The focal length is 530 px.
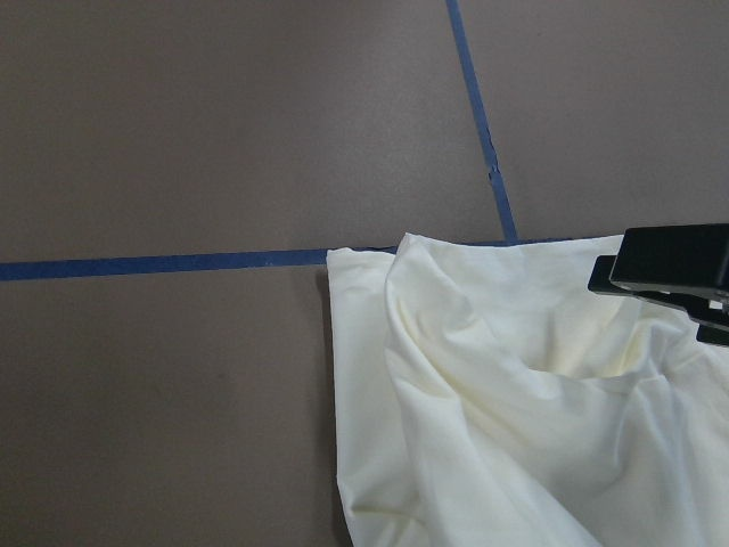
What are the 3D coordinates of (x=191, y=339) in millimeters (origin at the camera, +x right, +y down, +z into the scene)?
(-96, 35, 295)

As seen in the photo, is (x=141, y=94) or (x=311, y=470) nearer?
(x=311, y=470)

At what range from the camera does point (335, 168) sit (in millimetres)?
352

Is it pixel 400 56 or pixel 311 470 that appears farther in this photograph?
pixel 400 56

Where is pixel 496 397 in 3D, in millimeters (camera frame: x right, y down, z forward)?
(72, 66, 292)

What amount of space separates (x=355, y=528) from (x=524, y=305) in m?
0.169

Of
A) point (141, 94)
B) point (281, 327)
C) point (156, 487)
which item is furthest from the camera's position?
point (141, 94)

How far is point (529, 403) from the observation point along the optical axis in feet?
0.958

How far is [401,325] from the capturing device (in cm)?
28.8

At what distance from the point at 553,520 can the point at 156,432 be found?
204 millimetres

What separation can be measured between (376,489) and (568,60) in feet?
1.211

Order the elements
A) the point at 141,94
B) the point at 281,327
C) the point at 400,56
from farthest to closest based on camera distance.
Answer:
the point at 400,56, the point at 141,94, the point at 281,327

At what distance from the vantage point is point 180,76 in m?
0.346

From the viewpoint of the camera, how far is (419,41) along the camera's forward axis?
1.330 ft

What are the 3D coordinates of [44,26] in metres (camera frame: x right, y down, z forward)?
(-0.203, -0.159, 0.334)

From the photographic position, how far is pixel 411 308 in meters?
0.298

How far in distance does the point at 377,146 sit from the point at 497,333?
14.9 centimetres

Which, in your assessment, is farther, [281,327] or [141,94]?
[141,94]

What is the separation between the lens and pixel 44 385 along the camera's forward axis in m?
0.270

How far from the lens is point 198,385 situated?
288mm

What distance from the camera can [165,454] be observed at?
27.4cm

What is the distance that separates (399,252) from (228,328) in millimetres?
108

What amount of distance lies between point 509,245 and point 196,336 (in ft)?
0.697
